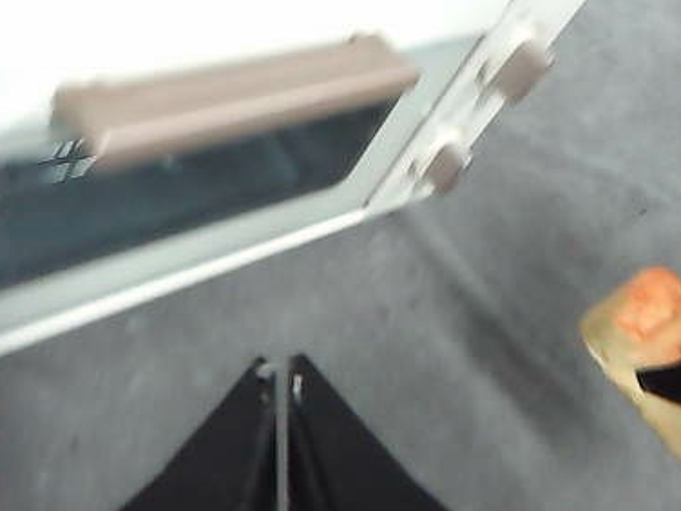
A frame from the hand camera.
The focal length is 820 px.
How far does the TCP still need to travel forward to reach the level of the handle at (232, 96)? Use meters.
Close to 0.145 m.
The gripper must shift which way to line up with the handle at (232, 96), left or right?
From what I can see, left.
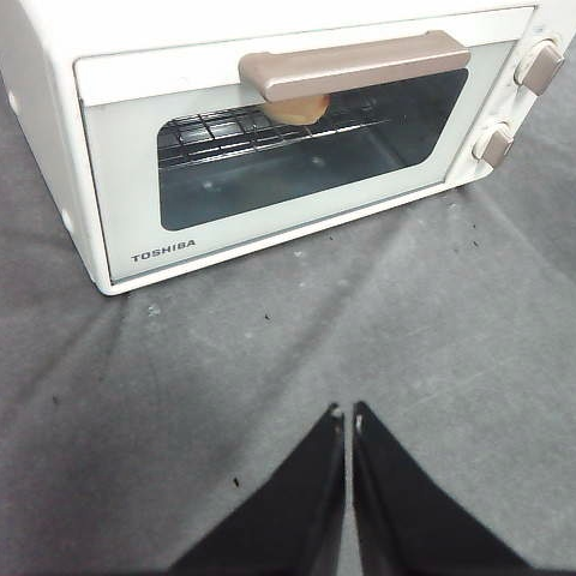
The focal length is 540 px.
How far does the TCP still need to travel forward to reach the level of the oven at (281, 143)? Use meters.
Close to 0.378 m.
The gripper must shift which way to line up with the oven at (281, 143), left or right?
From what I can see, left.
